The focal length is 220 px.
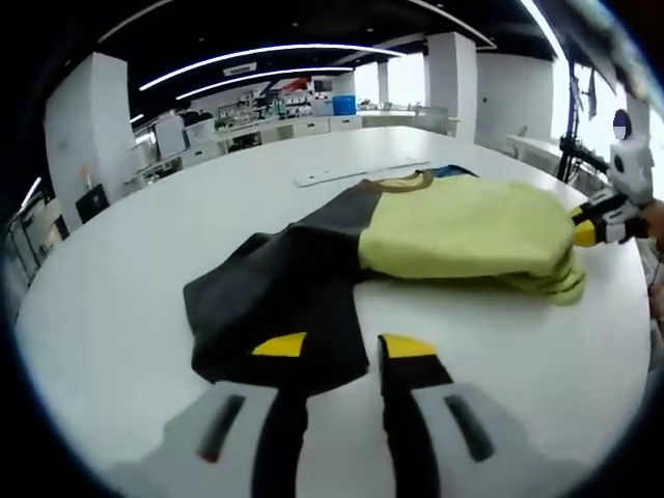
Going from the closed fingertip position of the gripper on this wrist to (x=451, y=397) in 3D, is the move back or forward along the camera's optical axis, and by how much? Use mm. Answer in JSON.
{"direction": "back", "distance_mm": 68}

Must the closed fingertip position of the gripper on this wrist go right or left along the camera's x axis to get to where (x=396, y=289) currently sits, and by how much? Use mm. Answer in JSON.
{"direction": "right", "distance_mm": 45}

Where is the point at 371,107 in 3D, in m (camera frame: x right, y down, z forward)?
(0.772, -3.461, 4.764)

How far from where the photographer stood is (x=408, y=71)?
433.6cm

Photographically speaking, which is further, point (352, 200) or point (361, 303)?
point (352, 200)

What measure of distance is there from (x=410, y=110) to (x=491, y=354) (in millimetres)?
5314

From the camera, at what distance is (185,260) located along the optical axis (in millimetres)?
208

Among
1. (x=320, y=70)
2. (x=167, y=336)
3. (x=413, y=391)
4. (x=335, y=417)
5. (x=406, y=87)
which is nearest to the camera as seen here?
(x=413, y=391)

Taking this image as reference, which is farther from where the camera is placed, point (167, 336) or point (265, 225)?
point (265, 225)

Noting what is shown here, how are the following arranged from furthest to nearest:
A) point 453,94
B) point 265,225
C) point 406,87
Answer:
point 406,87, point 453,94, point 265,225

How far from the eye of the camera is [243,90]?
15.582 ft

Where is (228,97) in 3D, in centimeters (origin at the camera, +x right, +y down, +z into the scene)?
(-327.4, -424.7, 466.4)

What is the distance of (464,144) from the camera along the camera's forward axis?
26.17 inches

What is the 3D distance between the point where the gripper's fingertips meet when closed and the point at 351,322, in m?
0.014

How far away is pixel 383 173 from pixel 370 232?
0.837ft

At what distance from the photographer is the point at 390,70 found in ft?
15.791

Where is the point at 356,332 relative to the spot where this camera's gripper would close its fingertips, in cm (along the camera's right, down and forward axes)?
(1.2, 0.6, 0.5)

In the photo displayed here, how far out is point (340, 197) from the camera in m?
0.290

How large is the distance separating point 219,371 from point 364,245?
13.1 cm

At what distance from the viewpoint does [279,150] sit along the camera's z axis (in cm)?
63.8

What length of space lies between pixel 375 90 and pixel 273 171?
684.4 cm

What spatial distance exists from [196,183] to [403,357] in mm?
601

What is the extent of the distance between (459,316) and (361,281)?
0.081 meters

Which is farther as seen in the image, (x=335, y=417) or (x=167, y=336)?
(x=167, y=336)

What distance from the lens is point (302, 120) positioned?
198.5 cm

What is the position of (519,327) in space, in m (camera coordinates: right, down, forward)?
(0.134, 0.063, 0.115)

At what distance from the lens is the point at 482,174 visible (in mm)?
384
